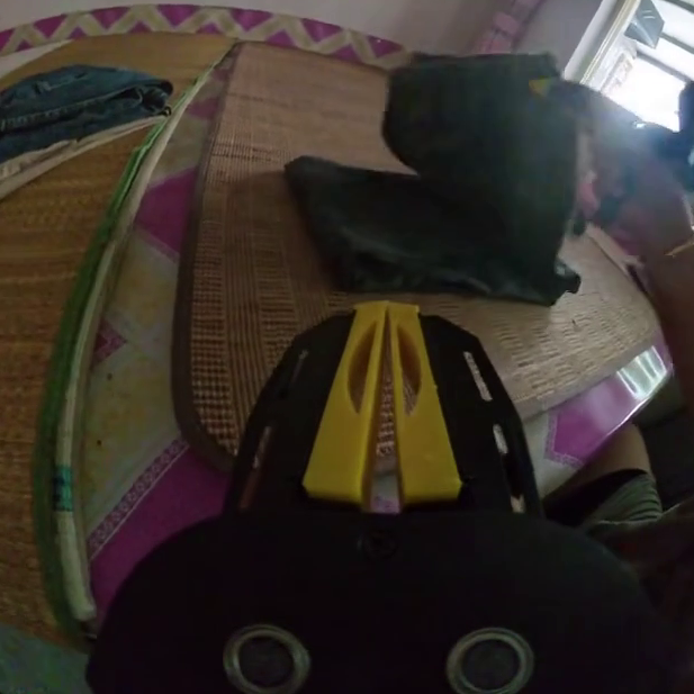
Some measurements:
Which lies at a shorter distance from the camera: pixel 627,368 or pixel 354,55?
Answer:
pixel 627,368
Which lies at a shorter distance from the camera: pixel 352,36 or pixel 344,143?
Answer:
pixel 344,143
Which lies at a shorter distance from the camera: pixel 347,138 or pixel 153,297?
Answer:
pixel 153,297
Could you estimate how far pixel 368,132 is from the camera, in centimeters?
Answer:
76 cm
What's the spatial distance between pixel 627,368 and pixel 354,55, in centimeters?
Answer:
240 cm
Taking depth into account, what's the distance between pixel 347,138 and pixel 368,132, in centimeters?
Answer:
13 cm
